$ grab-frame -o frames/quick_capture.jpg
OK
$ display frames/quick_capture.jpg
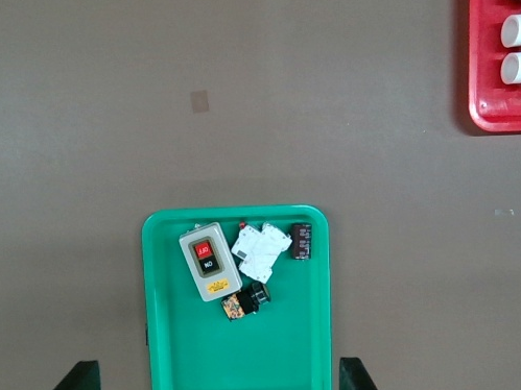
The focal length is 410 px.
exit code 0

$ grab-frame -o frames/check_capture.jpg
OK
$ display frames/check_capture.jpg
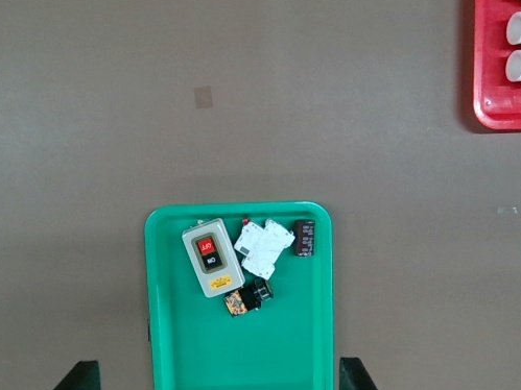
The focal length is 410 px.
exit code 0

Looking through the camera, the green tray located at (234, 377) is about 610 mm away.
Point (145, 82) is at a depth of 574 mm.
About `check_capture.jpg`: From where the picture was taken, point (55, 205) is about 582 mm away.
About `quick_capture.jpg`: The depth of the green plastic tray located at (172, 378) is 603 mm.
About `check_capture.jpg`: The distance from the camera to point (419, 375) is 624 mm.
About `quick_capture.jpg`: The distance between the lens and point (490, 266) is 615 mm.
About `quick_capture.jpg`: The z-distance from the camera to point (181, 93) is 579 mm.
